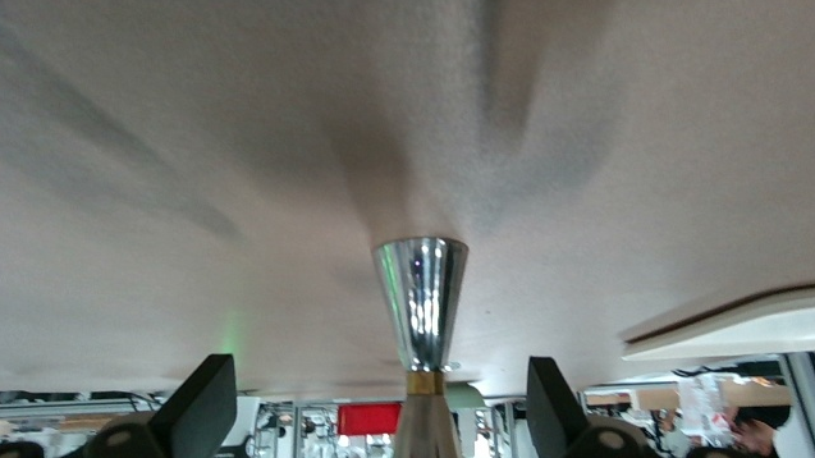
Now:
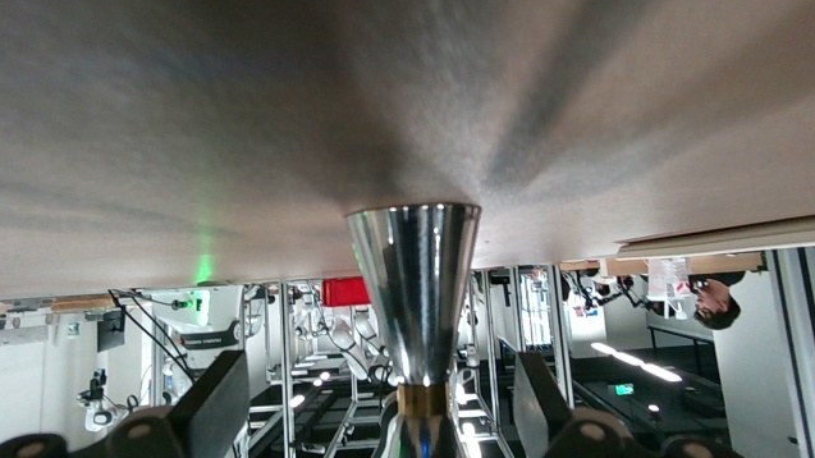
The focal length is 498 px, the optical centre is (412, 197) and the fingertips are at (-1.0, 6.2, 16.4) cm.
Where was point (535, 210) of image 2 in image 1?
[529, 273]
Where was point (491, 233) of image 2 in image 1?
[491, 301]
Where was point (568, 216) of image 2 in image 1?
[563, 288]
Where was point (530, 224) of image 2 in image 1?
[528, 296]
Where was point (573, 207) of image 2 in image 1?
[566, 273]
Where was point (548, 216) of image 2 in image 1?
[543, 286]
